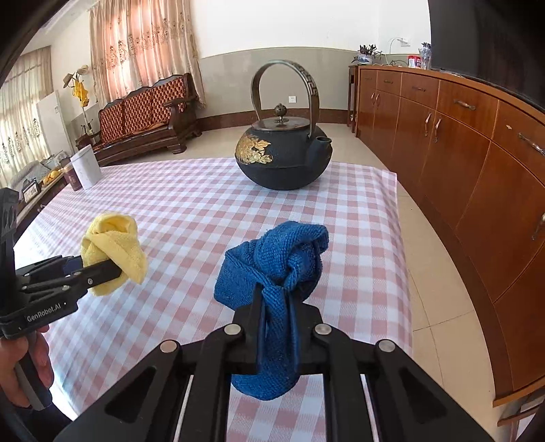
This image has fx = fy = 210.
[request] What distance is there between point x=233, y=332 and point x=143, y=123 (millimetres)?
[reply] approximately 2884 mm
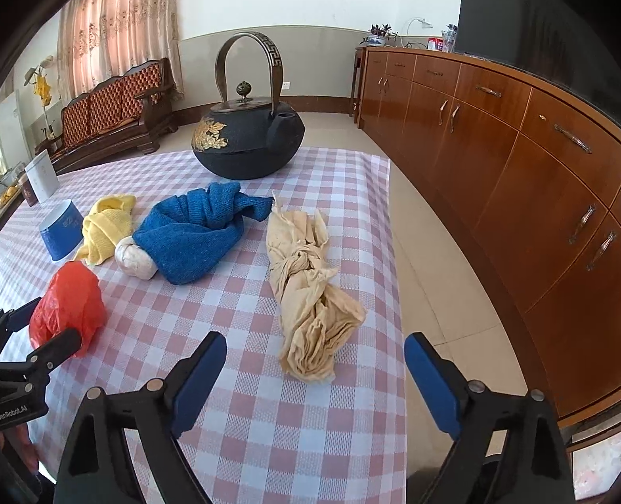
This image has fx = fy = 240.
[request] What distance is there between point x=400, y=110 and point x=205, y=413 (millimetres)?
[reply] approximately 1552 mm
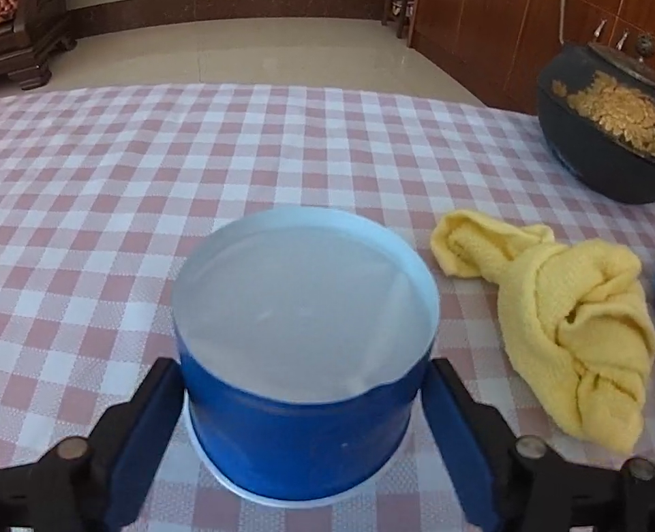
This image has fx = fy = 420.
[request] What distance is there between point x=89, y=77 and point x=107, y=324 (millimetres)?
[reply] approximately 1741 mm
